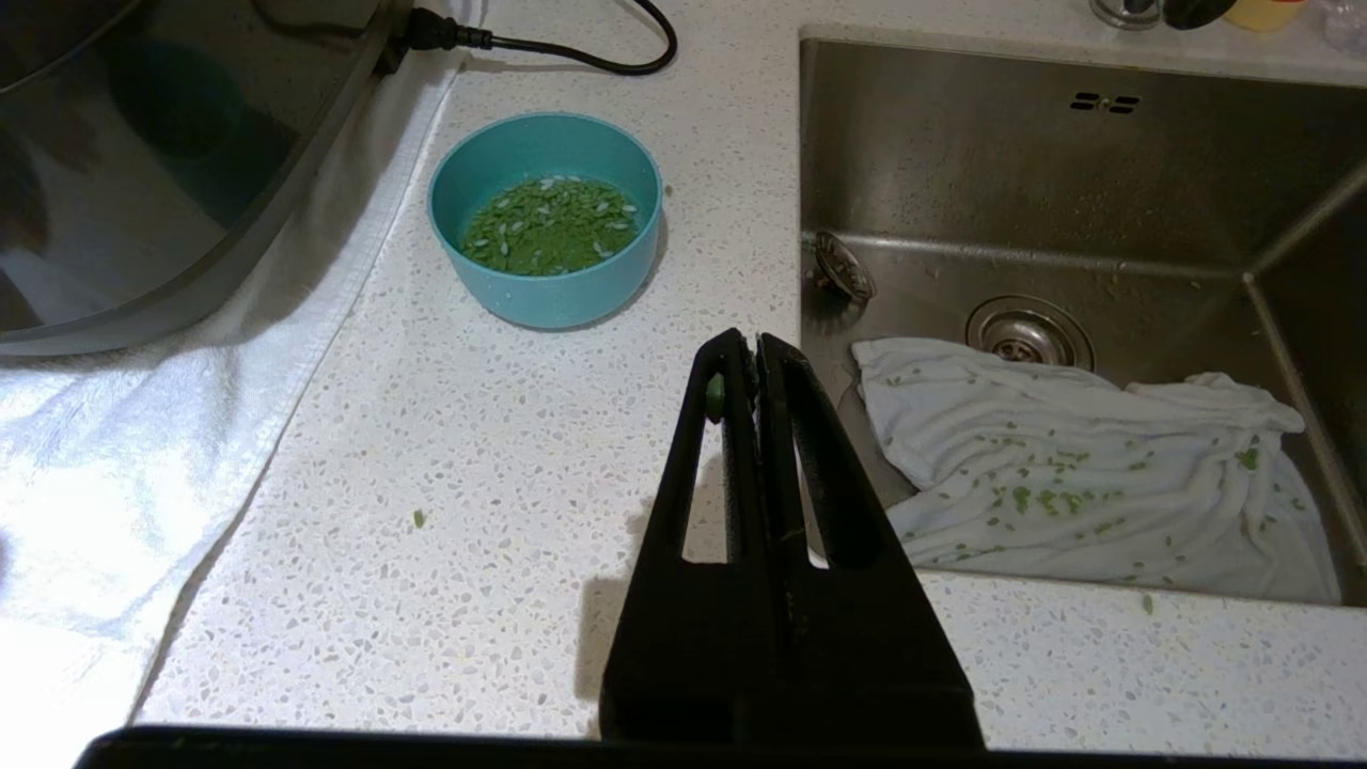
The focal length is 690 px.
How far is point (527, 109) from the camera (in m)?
0.403
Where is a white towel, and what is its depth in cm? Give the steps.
Pixel: (1078, 469)
Endpoints: (882, 449), (1308, 488)
Span in pixels = sqrt((1308 - 882)^2 + (488 - 449)^2) = 428 px
Actual span: about 31.7 cm
Depth = focal length * actual span / span in pixels = 690 * 31.7 / 428 = 51.1 cm
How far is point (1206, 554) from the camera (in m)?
0.469
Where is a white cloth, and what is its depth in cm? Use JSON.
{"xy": [160, 458], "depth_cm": 27.7}
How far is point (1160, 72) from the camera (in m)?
0.467
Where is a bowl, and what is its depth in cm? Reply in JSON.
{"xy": [547, 213], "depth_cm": 35.0}
